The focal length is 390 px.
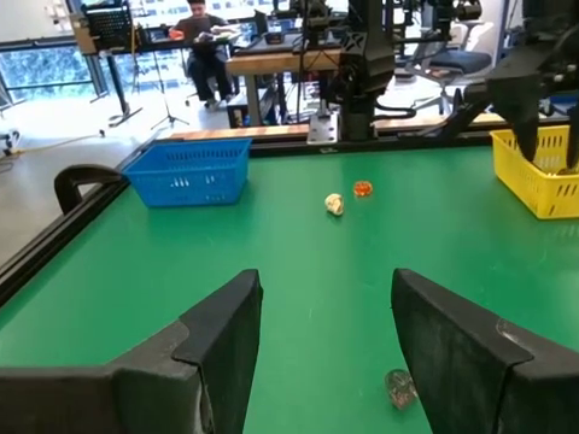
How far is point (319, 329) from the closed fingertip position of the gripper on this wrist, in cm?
21.0

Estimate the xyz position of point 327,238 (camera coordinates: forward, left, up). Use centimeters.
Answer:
(42.6, -4.1, -2.3)

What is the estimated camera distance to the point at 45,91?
14.499 ft

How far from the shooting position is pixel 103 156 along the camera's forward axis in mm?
3326

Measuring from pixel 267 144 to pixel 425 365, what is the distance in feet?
2.032

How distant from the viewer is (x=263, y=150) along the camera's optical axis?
664 millimetres

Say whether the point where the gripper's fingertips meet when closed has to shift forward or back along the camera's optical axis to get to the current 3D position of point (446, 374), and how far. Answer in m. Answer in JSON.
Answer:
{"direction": "back", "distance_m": 0.034}

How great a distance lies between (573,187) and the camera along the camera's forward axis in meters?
0.396

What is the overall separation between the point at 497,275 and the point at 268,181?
33.2 centimetres

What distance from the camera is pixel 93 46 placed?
3.487 meters

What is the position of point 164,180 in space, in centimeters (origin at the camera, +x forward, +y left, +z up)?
(50.3, 16.1, 4.7)

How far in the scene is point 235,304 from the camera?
0.082 meters

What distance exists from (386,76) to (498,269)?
0.353 meters

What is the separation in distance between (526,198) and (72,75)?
4972 mm

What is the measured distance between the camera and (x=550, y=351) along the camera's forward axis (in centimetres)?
6.1

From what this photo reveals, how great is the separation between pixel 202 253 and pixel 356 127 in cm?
34.8

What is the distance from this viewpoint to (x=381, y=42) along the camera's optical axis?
1.876 ft

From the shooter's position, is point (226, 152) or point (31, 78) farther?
point (31, 78)

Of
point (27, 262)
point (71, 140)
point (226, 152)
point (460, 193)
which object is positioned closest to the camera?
point (27, 262)

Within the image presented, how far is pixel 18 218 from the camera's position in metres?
2.406

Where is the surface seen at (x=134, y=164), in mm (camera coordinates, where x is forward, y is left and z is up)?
(540, 215, 72)

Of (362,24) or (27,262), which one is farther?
(362,24)

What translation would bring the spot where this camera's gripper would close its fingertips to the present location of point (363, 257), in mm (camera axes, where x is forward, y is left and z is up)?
(282, -64, -20)

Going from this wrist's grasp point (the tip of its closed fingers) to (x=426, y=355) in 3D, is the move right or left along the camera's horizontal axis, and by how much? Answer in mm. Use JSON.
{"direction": "right", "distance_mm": 20}

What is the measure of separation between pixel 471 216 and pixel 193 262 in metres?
0.312

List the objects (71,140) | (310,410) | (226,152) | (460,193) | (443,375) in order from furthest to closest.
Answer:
(71,140) → (226,152) → (460,193) → (310,410) → (443,375)

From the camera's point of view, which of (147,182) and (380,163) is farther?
(380,163)
